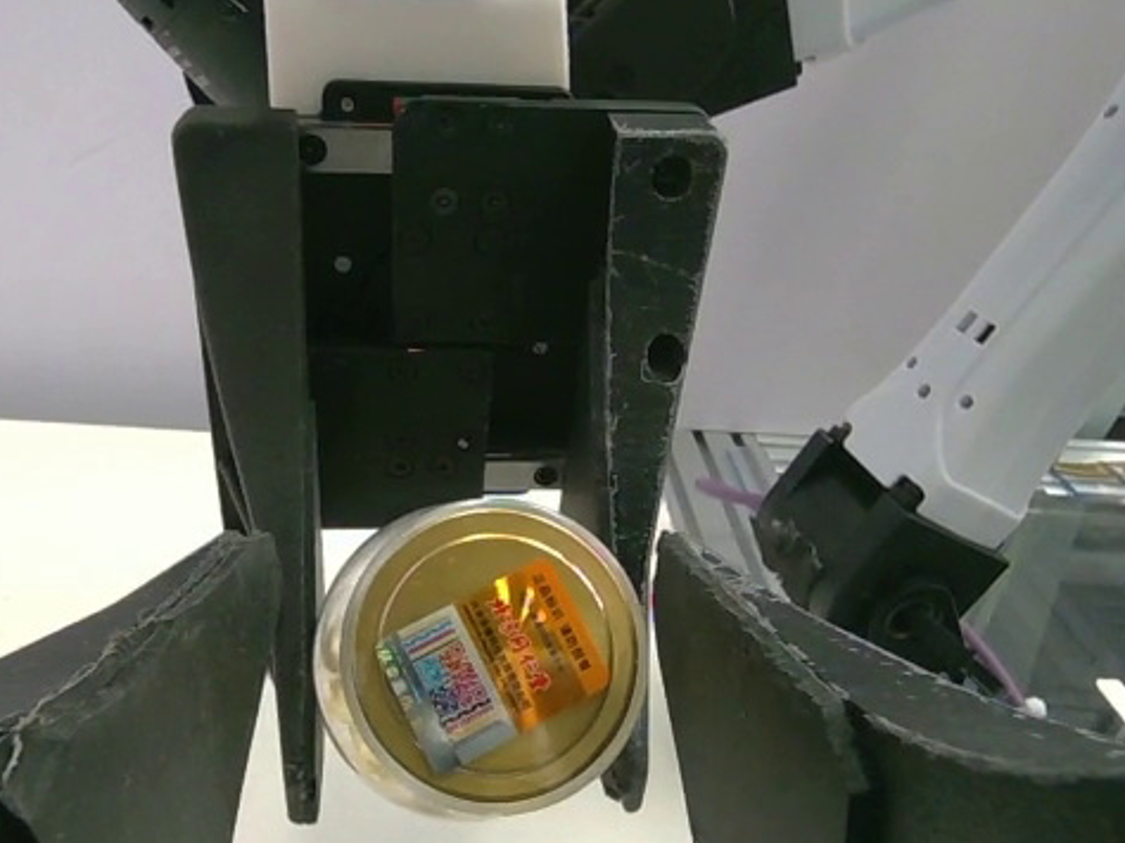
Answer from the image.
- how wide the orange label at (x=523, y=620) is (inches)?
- About 0.5 inches.
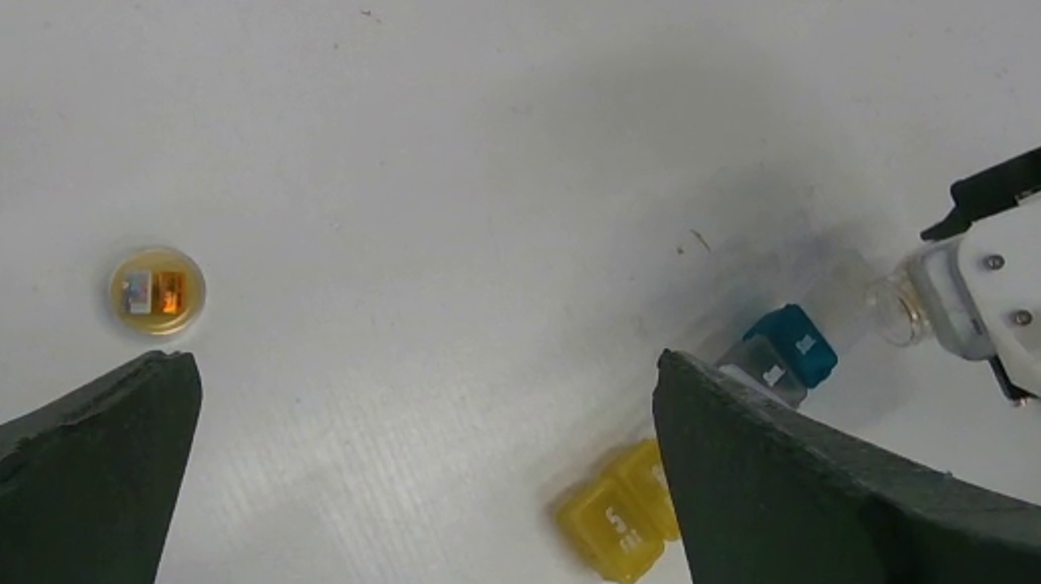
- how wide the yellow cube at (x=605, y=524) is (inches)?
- About 1.7 inches.
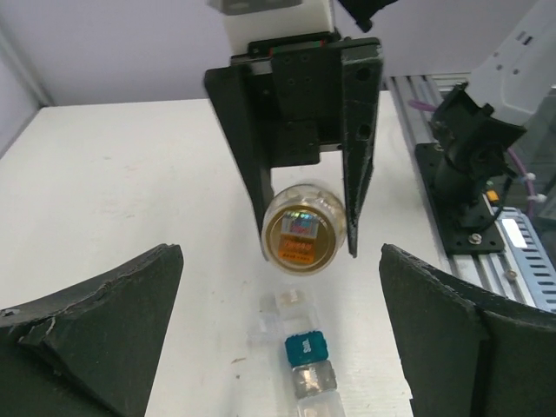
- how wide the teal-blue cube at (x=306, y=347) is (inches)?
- About 1.1 inches.
